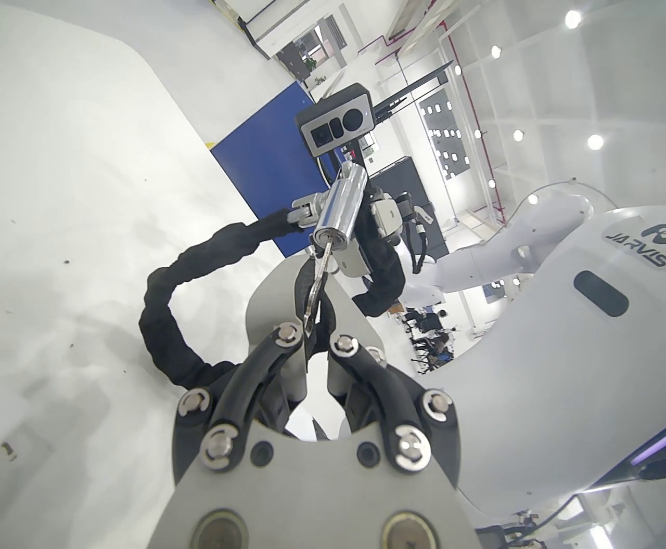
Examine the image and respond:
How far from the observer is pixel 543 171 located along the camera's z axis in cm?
471.8

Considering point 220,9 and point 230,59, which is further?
point 220,9

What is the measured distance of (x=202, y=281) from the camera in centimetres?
33.9

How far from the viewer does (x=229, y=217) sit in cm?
47.4

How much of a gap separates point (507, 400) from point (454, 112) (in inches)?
287.38

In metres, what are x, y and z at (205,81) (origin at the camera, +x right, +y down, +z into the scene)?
(-1.032, -1.810, 2.186)

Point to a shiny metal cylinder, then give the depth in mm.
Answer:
(340, 207), 130 mm

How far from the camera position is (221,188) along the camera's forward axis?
49.3 cm

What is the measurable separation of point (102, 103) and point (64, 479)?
42.2 centimetres

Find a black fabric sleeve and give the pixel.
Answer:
[159,299]

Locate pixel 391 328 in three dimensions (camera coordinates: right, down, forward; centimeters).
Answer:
(144.4, 98.3, 492.3)

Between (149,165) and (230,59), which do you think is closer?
(149,165)

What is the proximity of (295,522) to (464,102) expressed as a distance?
301.57 inches

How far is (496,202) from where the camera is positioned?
242.18 inches

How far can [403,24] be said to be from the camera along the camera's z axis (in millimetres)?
5457

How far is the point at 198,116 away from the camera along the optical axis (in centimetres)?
181.3

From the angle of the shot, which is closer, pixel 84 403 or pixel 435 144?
pixel 84 403

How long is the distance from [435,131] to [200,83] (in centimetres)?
564.4

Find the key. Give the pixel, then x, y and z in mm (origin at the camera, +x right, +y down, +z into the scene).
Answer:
[317,284], at (0, 3, 128)

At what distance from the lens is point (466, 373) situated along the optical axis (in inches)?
13.97
